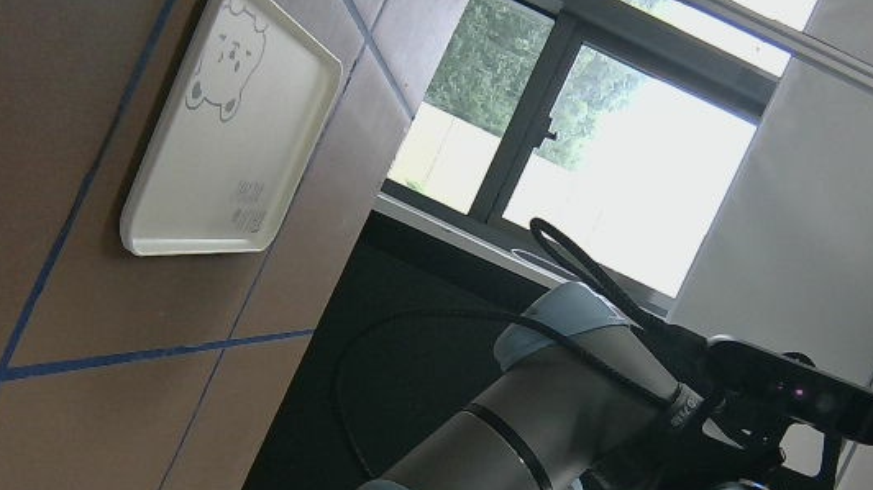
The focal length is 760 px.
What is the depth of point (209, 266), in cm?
74.7
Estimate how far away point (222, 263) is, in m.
0.774
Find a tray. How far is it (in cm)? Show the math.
Position in the image: (253, 95)
Opposite edges: (187, 252), (286, 15)
Apparent size = sqrt((286 - 187)^2 + (252 - 15)^2) = 257 px
True size: about 22.2 cm
Depth = focal length * true size / apparent size = 760 * 22.2 / 257 = 65.6 cm
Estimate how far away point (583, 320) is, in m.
0.466
